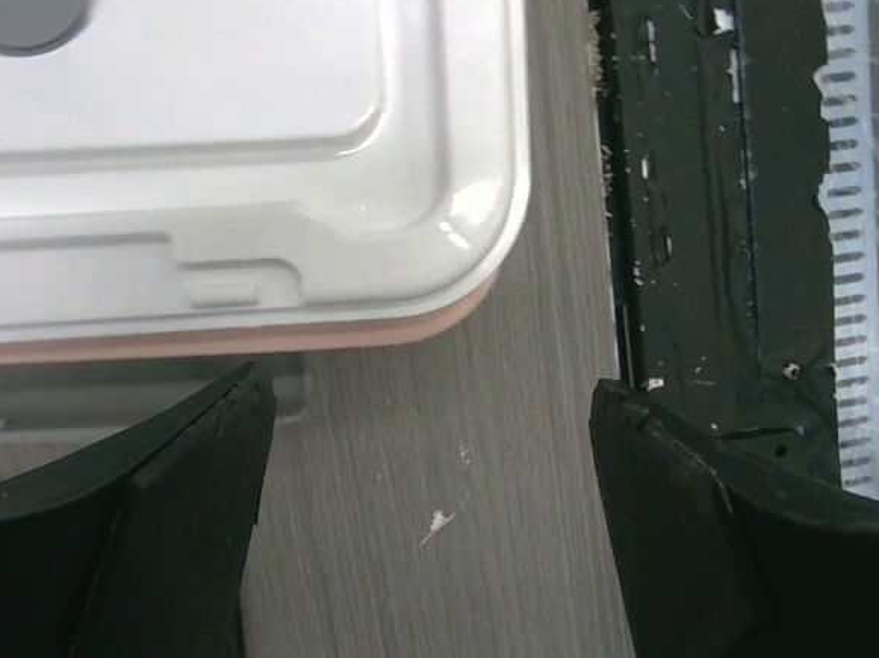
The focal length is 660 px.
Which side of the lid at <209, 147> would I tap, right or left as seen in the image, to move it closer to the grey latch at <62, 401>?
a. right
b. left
a. right
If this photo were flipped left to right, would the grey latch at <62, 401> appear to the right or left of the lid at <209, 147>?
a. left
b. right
b. right
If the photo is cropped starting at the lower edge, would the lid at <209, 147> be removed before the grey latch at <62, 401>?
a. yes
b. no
b. no
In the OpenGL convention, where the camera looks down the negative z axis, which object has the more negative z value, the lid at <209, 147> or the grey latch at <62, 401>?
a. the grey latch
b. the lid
a. the grey latch
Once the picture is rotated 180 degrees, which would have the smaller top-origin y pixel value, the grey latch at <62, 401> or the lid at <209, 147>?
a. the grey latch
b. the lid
a. the grey latch
